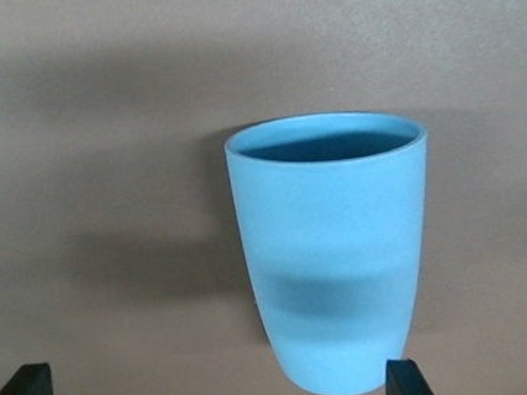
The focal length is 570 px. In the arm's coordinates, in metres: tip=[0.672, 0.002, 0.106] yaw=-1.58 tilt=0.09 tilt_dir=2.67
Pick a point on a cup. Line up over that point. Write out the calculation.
Cup: pixel (332, 251)
Spot straight below the gripper: (242, 242)
Offset right in the picture ≈ 0.037 m
Offset up in the picture ≈ 0.020 m
Picture right, in the arm's axes = (cos(yaw), sin(yaw)) = (cos(-1.58), sin(-1.58)) = (-0.009, -1.000)
Picture up, in the arm's axes = (-sin(yaw), cos(yaw)) = (1.000, -0.009)
Move = offset right * picture right + offset up * picture up = 0.037 * (-0.009, -1.000) + 0.020 * (1.000, -0.009) = (0.020, -0.037) m
Target = tip + move = (0.672, 0.002) + (0.020, -0.037) = (0.692, -0.035) m
Distance to move = sqrt(0.020^2 + (-0.037)^2) = 0.042 m
Lined up to begin with (within 0.02 m)? 0.042 >= 0.02, so no
